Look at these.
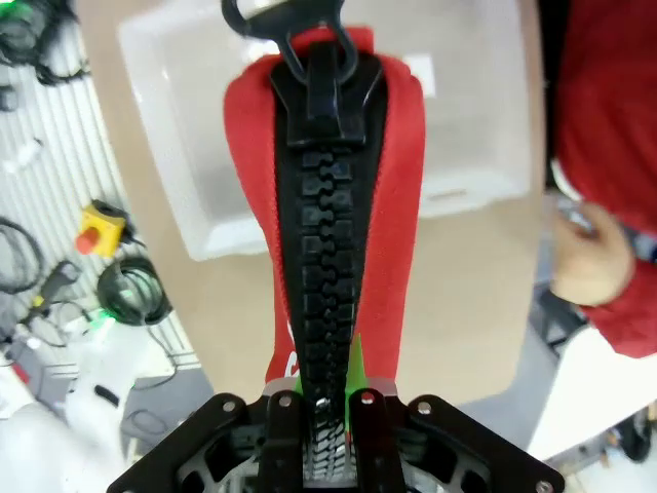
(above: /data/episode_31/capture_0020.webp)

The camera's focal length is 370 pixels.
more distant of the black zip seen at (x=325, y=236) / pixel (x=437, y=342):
pixel (x=437, y=342)
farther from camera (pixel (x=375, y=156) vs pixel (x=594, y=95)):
pixel (x=594, y=95)
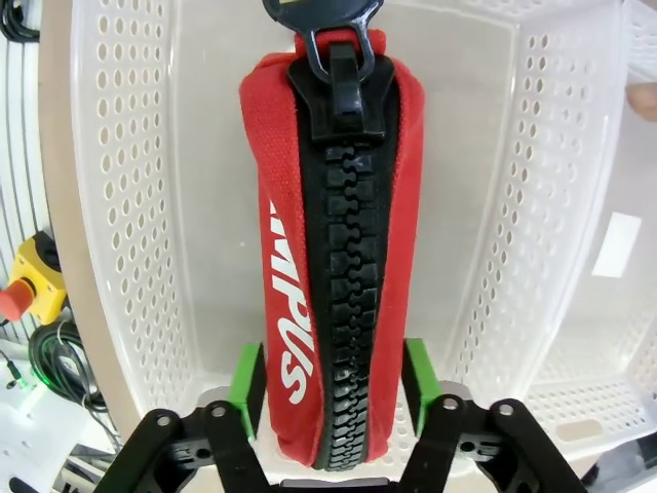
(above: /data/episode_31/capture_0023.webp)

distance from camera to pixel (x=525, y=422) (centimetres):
8.7
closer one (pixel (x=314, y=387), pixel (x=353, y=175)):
pixel (x=353, y=175)
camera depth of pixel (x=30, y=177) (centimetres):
32.3
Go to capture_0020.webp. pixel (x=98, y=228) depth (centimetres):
55.1
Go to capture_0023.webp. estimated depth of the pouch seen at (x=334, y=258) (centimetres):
10.7
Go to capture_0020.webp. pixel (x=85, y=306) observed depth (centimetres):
66.5
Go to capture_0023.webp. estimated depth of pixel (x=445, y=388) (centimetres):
11.2
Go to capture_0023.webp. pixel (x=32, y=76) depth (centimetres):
27.3
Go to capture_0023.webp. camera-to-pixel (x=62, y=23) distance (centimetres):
15.1
